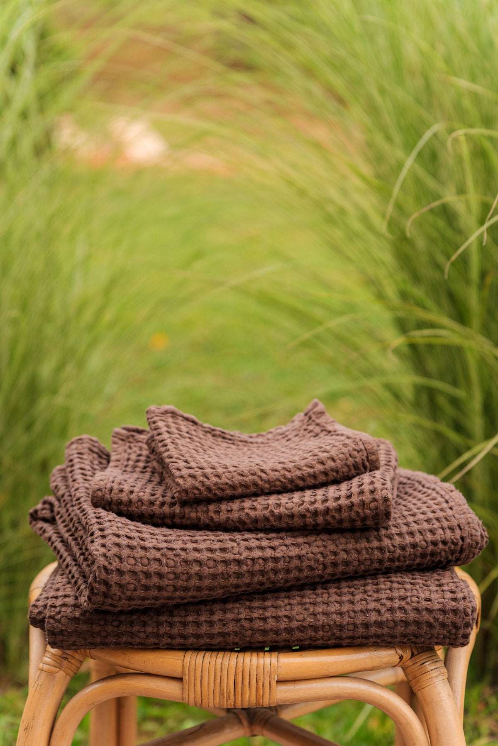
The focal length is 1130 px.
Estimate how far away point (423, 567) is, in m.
0.966
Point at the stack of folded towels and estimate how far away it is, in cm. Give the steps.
Location: (250, 542)
Edge pixels: (33, 527), (482, 549)
Span in pixels = sqrt((482 - 33)**2 + (549 - 527)**2) = 450 px
Actual span ~ 37.0 cm
Distance = focal length * actual span / span in pixels = 1130 * 37.0 / 450 = 92.9 cm
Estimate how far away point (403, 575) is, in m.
0.952
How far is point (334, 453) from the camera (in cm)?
95.1
